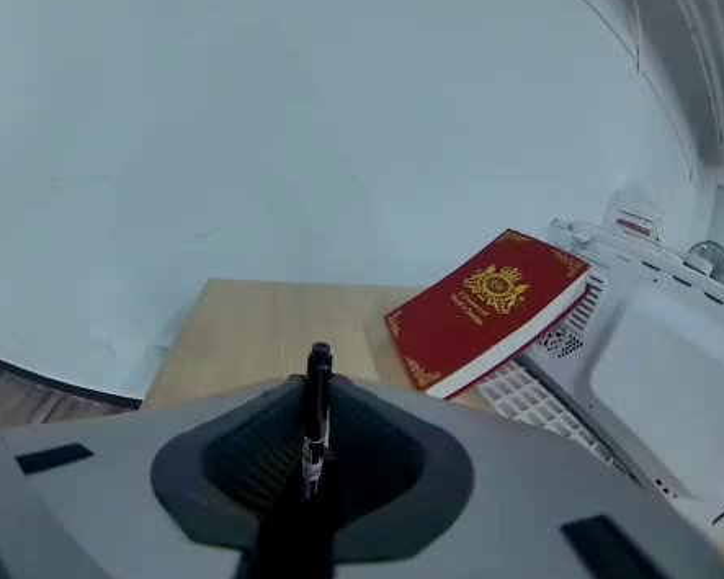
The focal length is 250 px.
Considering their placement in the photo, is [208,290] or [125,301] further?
[125,301]

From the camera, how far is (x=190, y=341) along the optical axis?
0.32 m

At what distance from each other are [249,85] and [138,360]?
1.00m

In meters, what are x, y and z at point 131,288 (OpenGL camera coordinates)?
(-0.708, -0.022, -0.568)

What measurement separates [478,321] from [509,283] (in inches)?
2.95

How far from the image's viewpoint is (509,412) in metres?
0.34

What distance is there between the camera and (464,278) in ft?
1.34

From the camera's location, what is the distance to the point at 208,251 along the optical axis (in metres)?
0.60

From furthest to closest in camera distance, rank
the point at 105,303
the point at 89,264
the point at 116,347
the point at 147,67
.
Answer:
the point at 116,347 > the point at 105,303 > the point at 89,264 > the point at 147,67

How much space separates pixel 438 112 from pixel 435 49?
0.625 feet

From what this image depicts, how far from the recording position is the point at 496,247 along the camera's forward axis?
40.8 cm

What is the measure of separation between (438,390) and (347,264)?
512 mm

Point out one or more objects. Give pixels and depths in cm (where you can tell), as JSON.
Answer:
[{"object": "slim black pen", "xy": [316, 396]}, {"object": "gold-crested red book", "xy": [487, 308], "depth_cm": 34.2}, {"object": "pale wooden table", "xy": [254, 327], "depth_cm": 39.4}]

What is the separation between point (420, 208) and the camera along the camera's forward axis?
74.7 centimetres

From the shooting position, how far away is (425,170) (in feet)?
2.27

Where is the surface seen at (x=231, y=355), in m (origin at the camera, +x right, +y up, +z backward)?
(-0.187, -0.102, -0.327)

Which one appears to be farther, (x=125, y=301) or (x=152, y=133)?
(x=125, y=301)

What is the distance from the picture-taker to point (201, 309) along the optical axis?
397 mm
